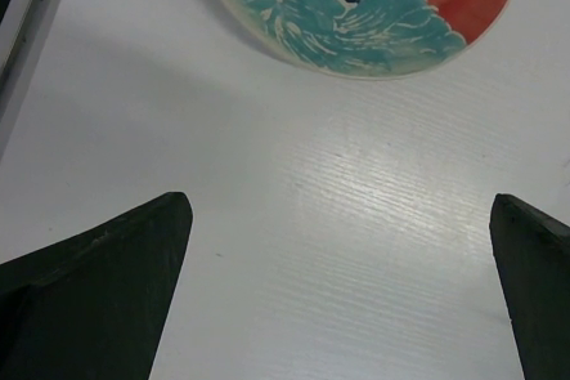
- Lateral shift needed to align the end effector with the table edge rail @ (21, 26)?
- 0.182 m left
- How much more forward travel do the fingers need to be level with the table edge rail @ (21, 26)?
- 0.147 m
